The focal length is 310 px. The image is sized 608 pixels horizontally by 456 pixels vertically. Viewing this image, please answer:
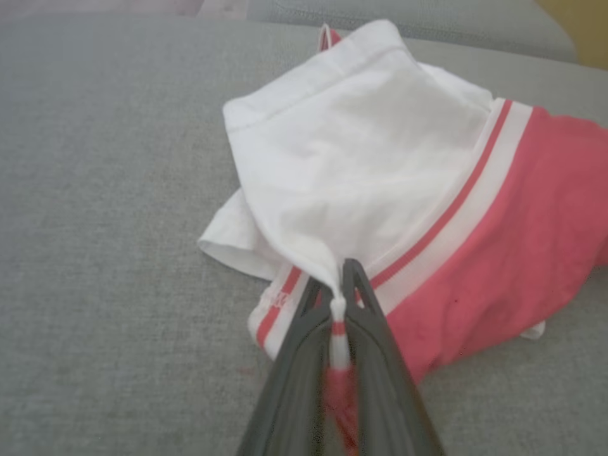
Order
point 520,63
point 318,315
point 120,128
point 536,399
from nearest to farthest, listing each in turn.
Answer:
point 318,315 → point 536,399 → point 120,128 → point 520,63

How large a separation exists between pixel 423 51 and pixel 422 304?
0.860 feet

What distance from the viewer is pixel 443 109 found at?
131 millimetres

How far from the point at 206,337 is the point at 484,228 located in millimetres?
107

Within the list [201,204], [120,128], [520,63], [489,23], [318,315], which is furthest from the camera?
[489,23]

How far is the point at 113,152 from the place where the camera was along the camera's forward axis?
0.165 metres

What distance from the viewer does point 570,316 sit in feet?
0.388

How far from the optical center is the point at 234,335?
11.3cm

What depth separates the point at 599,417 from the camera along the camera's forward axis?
98 mm

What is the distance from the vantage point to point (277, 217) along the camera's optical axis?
106 mm

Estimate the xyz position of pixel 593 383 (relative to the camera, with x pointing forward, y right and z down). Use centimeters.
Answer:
(10.4, 11.3, 6.1)

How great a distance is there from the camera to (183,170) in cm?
15.8

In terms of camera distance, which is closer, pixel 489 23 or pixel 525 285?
pixel 525 285

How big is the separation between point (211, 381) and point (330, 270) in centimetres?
5.6

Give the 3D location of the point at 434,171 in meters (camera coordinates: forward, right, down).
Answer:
(0.124, 0.053, -0.023)

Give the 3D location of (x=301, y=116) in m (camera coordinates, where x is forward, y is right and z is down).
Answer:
(0.134, -0.001, -0.047)

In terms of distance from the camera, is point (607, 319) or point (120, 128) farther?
point (120, 128)

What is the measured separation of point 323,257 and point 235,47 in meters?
0.217

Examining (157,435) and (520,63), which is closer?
(157,435)

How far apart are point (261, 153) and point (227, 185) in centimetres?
3.0

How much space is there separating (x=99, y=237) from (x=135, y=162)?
45mm

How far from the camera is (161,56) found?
0.232 metres

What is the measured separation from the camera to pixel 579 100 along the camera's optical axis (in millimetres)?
233
